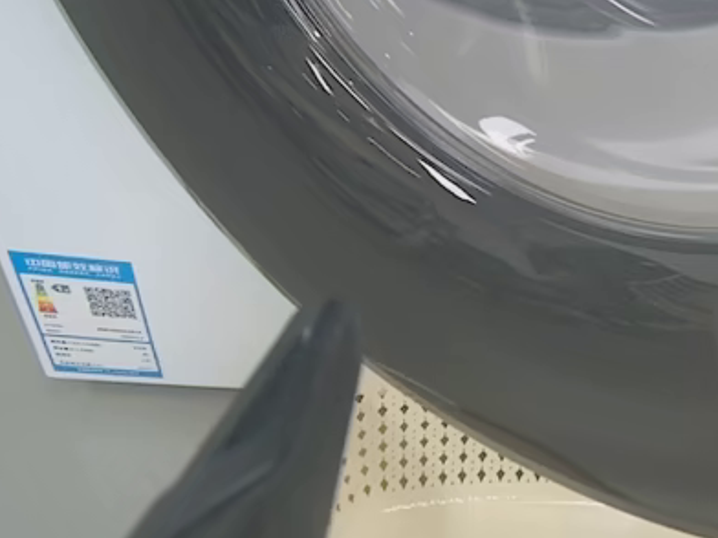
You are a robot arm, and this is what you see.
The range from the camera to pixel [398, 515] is 57.5 cm.
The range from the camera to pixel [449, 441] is 55.8 cm.
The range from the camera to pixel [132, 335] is 58.7 cm.
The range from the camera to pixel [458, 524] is 57.2 cm.
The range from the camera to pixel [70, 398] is 64.0 cm.
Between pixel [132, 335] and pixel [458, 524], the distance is 22.7 cm.
